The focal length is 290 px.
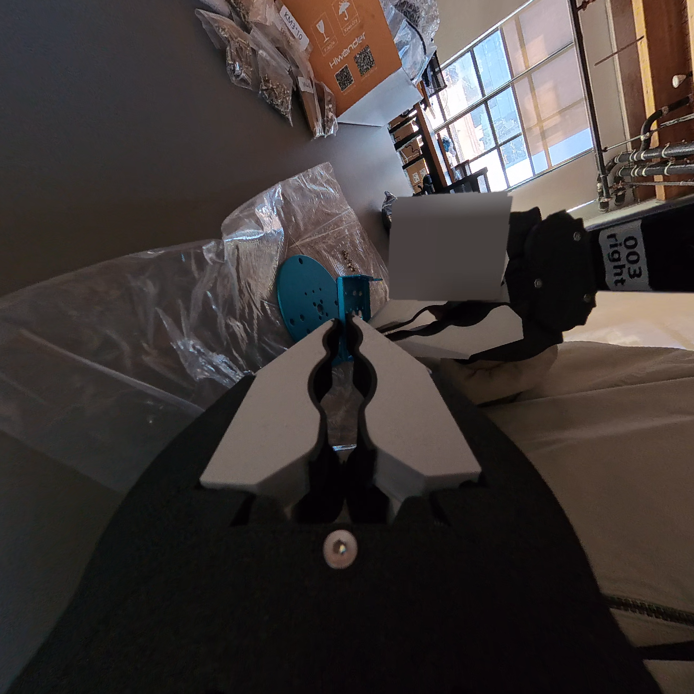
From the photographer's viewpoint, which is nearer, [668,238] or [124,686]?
[124,686]

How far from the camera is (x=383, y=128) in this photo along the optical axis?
586mm

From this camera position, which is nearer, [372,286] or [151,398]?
[151,398]

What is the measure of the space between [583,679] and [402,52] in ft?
2.031

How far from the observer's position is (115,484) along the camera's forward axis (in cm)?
8.3

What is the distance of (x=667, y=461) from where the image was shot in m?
0.200

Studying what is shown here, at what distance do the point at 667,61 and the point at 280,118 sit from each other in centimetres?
611.5

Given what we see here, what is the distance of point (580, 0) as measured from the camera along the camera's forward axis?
4022 millimetres

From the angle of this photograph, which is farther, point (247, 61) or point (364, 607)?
point (247, 61)

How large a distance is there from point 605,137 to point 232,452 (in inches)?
271.80

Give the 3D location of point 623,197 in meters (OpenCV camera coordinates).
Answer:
(4.371, -2.355, 4.600)

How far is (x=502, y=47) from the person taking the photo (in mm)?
4596

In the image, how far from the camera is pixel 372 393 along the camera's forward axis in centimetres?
9.3

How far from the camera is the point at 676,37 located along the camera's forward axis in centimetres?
343.9

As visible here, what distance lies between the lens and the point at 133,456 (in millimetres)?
87

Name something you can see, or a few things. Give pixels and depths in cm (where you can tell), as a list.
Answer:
- blue perforated bracket (355, 296): 15.5 cm
- grey table (94, 131): 10.8 cm
- orange carton (349, 49): 28.8 cm
- crumpled clear plastic bag (285, 232)
- blue round plate (302, 296): 19.0 cm

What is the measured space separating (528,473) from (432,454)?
0.83 inches

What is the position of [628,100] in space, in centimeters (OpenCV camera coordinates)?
(399.3, -349.6, 412.6)
